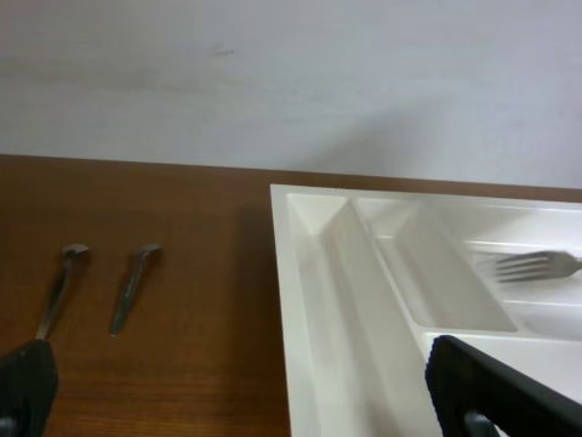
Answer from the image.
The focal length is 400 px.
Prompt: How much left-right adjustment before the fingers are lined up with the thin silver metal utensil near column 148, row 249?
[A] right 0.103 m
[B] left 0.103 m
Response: B

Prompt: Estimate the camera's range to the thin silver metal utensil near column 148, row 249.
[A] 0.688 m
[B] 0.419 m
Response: B

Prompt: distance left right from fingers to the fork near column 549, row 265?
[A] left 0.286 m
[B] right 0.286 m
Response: B

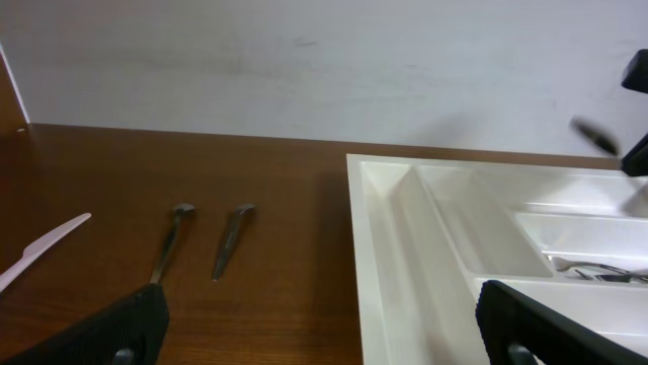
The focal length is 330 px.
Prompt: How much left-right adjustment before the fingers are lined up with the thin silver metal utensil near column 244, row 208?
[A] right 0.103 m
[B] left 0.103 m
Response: B

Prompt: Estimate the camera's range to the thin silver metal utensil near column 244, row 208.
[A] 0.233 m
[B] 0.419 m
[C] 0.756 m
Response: B

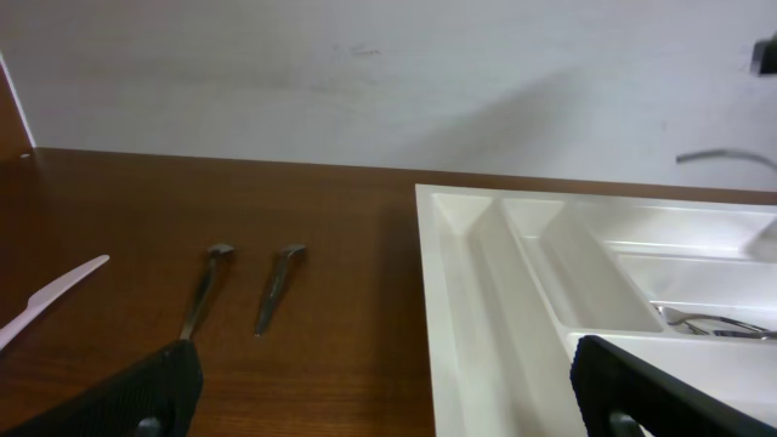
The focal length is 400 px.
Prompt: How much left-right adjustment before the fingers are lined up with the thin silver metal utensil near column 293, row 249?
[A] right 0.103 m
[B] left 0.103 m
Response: B

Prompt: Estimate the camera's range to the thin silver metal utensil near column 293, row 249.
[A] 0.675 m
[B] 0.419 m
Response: B

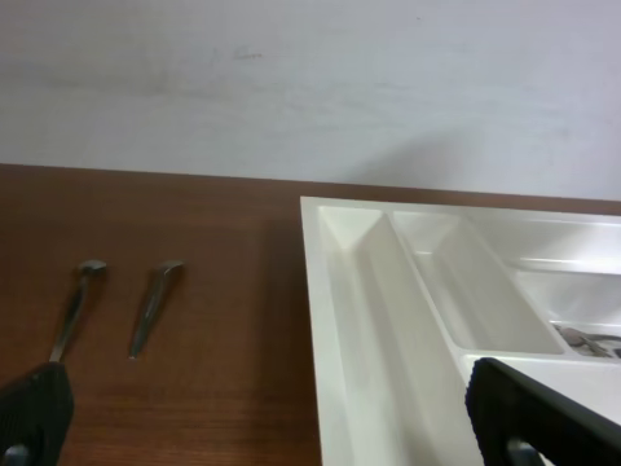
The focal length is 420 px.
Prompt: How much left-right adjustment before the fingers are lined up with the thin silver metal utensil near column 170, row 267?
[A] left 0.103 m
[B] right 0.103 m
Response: A

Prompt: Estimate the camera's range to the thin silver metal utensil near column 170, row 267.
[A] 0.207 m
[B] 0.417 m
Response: B

